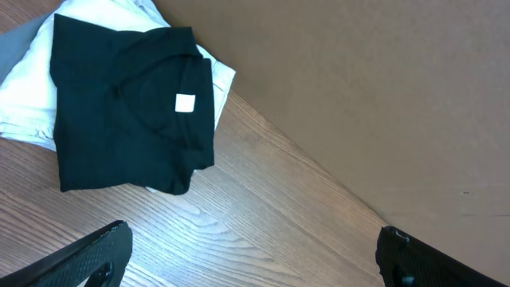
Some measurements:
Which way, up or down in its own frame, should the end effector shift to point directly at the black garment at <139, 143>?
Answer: It's down in the gripper's frame.
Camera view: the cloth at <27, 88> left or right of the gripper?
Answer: I'm going with left.
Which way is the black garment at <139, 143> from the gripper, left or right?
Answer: Confirmed: left.
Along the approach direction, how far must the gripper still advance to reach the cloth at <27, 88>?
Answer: About 25.6 cm along the axis.
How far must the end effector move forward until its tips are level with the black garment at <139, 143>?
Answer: Around 25.1 cm forward.
